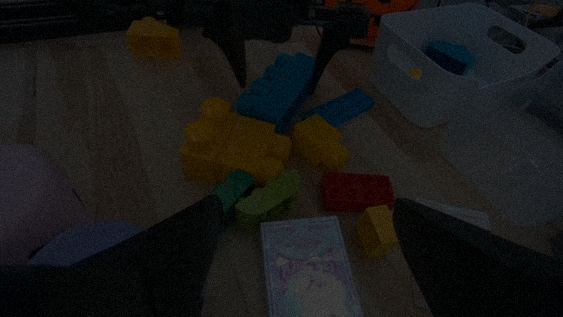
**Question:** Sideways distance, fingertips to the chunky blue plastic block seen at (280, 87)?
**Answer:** Roughly 0.5 in left.

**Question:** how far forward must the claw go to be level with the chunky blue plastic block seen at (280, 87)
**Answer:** I'd say 9.3 in.

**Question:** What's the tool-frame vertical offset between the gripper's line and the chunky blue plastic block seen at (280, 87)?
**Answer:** Moving 0.7 in up aligns it.

